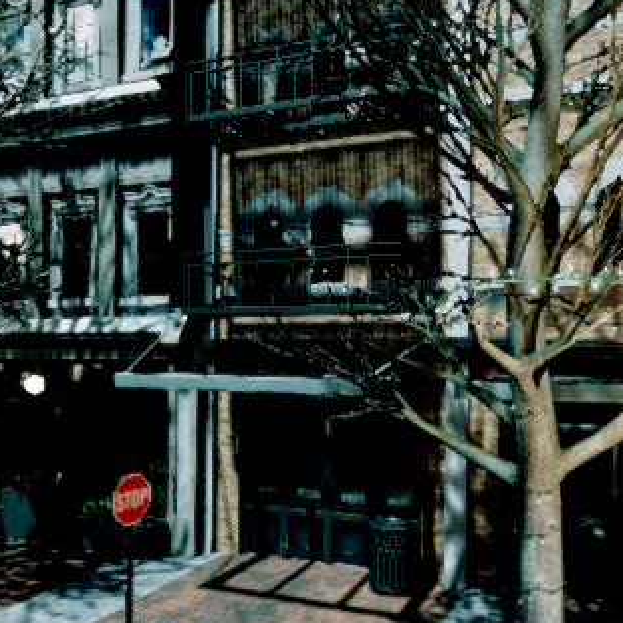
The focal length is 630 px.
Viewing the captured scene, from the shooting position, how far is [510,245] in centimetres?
477

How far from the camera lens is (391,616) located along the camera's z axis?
24.4ft

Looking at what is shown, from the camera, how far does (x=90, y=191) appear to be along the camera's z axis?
11.4m

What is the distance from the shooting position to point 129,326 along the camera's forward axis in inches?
410

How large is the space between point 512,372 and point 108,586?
6739 millimetres

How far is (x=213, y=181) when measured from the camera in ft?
34.0

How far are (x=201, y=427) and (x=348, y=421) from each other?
234cm

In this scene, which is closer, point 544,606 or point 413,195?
point 544,606

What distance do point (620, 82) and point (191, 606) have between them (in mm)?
7270

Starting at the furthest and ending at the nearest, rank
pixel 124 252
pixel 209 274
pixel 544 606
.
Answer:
pixel 124 252 > pixel 209 274 > pixel 544 606

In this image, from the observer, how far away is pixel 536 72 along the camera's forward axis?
16.0 ft

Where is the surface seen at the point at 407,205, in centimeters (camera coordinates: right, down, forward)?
(140, -148, 917)

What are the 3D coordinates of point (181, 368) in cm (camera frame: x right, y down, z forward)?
(-201, 92, 999)

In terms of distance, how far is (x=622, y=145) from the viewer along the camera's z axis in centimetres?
812

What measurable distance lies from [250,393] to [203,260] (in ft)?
7.35

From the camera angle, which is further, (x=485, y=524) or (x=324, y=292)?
(x=324, y=292)

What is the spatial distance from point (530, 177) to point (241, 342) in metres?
5.98

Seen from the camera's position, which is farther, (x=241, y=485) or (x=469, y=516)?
(x=241, y=485)

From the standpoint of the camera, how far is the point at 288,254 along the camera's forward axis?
989cm

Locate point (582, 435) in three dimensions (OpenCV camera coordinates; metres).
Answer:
(3.60, 1.66, 8.15)

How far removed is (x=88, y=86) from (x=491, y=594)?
34.2 feet

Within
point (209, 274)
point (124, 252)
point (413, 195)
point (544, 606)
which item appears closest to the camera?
point (544, 606)

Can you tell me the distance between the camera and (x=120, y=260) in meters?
11.0
